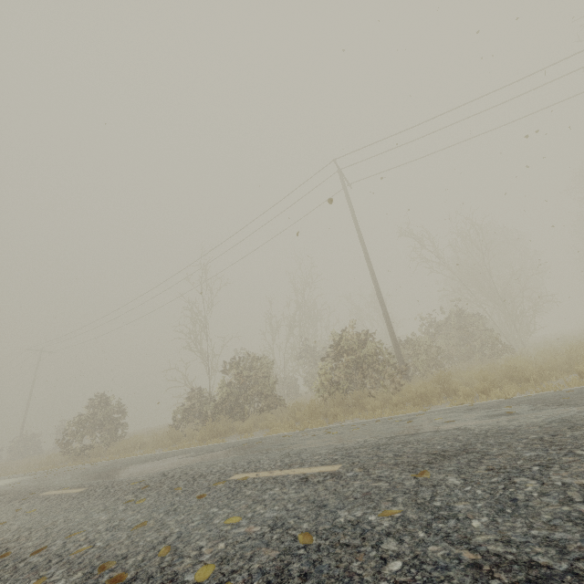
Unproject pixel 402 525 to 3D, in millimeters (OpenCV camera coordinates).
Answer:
(660, 1388, 1738)

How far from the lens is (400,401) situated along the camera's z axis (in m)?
8.07

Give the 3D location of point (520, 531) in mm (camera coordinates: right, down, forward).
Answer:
(1128, 1182, 1441)

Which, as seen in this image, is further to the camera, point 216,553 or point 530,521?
point 216,553

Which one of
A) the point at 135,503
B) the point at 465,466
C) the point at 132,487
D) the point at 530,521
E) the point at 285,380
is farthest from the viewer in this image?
the point at 285,380

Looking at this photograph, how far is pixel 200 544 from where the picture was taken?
210 centimetres

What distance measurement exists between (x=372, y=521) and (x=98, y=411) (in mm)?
19820

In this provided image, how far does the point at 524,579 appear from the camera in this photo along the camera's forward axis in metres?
1.16

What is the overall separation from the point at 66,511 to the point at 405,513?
4.60m

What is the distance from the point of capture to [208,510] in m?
2.73

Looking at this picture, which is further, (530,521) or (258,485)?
(258,485)

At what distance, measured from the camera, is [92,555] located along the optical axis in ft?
7.77

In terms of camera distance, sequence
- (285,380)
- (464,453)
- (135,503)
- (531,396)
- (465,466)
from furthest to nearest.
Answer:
1. (285,380)
2. (531,396)
3. (135,503)
4. (464,453)
5. (465,466)

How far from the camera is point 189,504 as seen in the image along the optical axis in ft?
9.98

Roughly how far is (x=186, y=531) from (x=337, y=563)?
4.85 feet

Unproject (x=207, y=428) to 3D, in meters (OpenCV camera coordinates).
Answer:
(-3.12, 5.04, 10.78)

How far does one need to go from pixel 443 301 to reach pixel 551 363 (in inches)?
1324

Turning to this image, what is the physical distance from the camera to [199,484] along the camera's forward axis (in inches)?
145

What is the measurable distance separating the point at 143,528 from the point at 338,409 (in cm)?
702

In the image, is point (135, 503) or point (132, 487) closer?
point (135, 503)

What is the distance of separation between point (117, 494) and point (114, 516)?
4.08ft

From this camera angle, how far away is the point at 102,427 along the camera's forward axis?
54.7 ft

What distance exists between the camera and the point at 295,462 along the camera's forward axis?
3.73 meters
